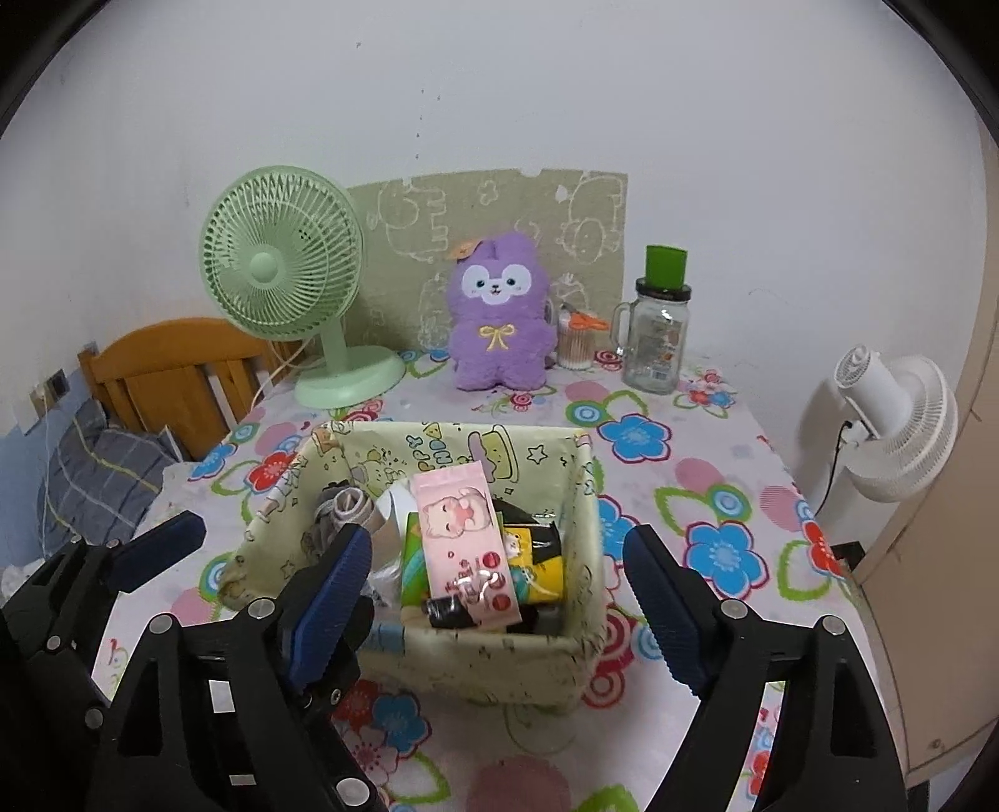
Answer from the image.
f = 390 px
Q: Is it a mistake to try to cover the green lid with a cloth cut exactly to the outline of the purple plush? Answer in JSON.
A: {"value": "no"}
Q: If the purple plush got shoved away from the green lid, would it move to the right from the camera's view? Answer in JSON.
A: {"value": "no"}
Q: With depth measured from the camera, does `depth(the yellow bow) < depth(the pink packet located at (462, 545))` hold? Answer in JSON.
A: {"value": "no"}
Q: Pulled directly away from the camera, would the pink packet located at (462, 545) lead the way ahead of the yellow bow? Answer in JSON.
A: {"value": "no"}
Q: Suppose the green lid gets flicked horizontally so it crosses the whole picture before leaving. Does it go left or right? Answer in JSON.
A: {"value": "left"}
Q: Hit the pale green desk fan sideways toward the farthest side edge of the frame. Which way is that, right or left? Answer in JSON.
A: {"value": "right"}
